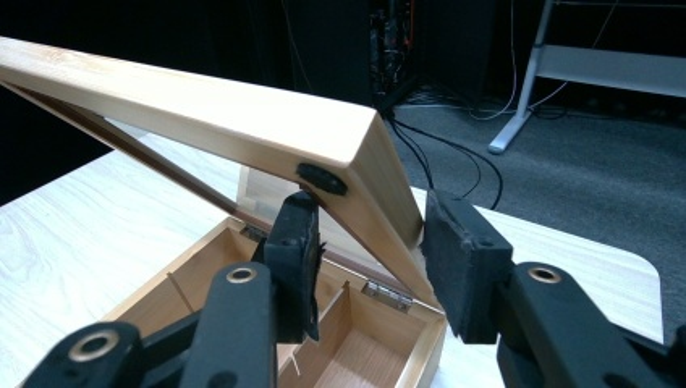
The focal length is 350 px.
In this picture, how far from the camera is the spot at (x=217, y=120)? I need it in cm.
7.7 centimetres.
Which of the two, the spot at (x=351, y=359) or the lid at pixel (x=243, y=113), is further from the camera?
The spot at (x=351, y=359).
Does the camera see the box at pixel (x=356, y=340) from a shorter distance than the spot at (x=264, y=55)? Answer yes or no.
Yes.
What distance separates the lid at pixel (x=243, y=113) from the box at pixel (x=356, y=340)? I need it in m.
0.285 metres.
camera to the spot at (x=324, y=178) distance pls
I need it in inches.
2.8 inches.
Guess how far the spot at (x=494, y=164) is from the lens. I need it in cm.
163.2 centimetres.
